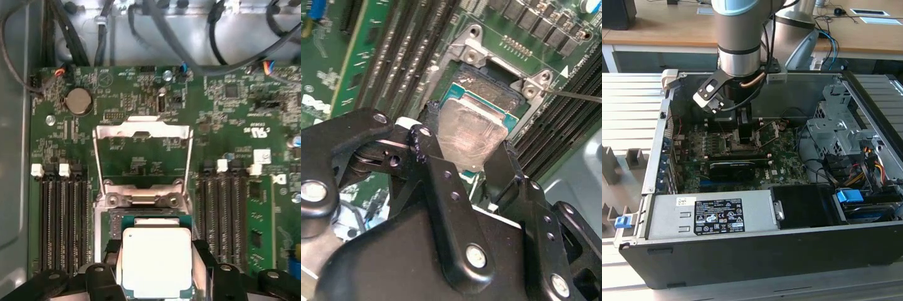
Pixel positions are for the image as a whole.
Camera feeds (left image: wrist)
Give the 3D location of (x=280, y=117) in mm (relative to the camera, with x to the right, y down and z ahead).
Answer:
(104, -26, 202)

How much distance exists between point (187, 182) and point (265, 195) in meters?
0.06

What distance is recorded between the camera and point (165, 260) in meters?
0.15

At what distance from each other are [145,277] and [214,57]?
18.0 centimetres

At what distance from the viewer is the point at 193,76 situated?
20.3 centimetres

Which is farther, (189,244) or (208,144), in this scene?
(208,144)

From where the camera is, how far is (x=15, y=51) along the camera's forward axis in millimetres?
179

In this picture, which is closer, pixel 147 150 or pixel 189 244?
pixel 189 244

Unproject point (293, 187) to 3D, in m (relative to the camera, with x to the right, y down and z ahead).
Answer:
(0.112, 0.029, 0.197)

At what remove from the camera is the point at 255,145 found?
0.20 m

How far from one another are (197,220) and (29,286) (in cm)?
12.9

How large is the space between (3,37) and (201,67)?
0.474 ft

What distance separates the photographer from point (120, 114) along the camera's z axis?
19.9 cm

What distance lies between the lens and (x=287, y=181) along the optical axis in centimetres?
19.8

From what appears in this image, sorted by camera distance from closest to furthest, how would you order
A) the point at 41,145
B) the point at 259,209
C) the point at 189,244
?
1. the point at 189,244
2. the point at 259,209
3. the point at 41,145

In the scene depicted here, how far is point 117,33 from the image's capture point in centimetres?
22.0

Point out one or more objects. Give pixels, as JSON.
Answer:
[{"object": "cpu cover", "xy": [142, 130]}]

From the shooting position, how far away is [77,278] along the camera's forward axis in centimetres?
10.5
